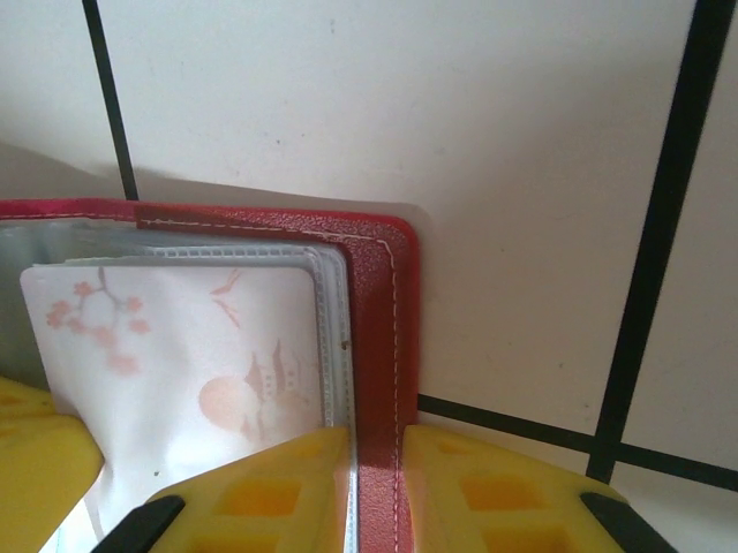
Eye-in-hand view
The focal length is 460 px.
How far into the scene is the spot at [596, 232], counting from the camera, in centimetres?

Depth: 6.4 centimetres.

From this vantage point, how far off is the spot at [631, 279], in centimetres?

6.5 centimetres, roughly.

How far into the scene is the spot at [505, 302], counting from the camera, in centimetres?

7.4 centimetres.

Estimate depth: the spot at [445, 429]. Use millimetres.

That's 88 millimetres.

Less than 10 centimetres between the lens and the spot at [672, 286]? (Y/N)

Y

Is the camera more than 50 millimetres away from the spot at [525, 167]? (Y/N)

Y

